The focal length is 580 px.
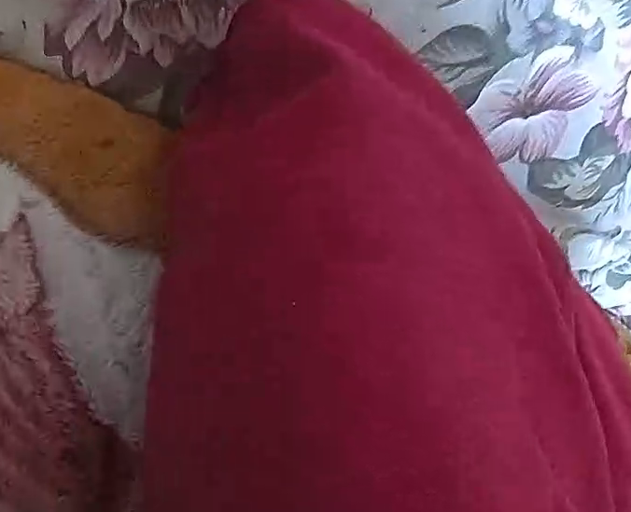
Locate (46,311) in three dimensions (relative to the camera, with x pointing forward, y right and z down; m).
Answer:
(0.125, -0.063, 0.010)

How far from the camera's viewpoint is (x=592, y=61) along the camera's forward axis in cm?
23.1

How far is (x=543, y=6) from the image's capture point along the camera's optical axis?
0.205 m

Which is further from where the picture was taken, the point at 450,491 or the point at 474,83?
the point at 474,83

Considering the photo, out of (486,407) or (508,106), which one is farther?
(508,106)

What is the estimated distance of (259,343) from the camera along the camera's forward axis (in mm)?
104

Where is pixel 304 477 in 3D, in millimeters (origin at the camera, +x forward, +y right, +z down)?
(89, -2, 36)

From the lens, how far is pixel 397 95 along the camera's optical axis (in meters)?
0.149

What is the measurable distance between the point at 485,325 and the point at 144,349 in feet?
0.271

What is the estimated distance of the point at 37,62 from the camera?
0.164 m

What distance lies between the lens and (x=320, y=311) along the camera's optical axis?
106mm

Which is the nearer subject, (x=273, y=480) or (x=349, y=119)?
(x=273, y=480)

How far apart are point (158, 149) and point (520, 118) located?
0.151 m

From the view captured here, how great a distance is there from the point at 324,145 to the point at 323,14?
56mm

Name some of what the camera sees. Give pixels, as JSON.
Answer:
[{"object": "dark red fleece garment", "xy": [370, 393]}]

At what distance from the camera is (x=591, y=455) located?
13.5cm

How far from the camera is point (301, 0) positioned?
161 millimetres

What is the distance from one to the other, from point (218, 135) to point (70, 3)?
0.233 ft
